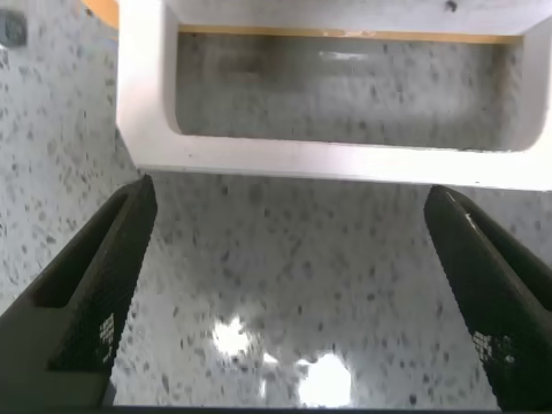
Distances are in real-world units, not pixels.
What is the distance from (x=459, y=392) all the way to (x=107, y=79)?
0.200 meters

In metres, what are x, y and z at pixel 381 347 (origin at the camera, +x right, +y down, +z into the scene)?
(0.045, 0.060, 0.159)

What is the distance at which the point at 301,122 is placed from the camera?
15.6 centimetres

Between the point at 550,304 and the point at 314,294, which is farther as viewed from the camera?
the point at 314,294

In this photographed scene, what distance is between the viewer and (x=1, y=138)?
157 mm

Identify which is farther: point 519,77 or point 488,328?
point 519,77

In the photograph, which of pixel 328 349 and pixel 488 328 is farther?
pixel 328 349

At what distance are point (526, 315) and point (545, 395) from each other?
0.57 inches

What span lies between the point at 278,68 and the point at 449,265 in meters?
0.100

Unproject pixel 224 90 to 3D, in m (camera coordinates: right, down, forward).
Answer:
(-0.021, -0.049, 0.156)

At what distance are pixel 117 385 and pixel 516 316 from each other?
0.155m

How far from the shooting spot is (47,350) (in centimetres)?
6.4

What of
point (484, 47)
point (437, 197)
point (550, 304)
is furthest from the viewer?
point (484, 47)

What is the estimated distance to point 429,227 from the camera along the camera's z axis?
0.409 ft

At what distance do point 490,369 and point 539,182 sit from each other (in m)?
0.063

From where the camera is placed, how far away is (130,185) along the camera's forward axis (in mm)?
111

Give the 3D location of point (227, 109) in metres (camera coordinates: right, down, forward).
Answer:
(-0.021, -0.041, 0.156)

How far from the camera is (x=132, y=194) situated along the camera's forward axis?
0.106m

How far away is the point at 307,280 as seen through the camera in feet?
0.520

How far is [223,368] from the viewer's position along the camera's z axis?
0.160 m

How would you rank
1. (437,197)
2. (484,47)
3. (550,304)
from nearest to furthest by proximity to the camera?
(550,304) < (437,197) < (484,47)

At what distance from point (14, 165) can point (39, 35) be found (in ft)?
0.186

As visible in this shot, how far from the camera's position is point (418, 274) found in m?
0.158
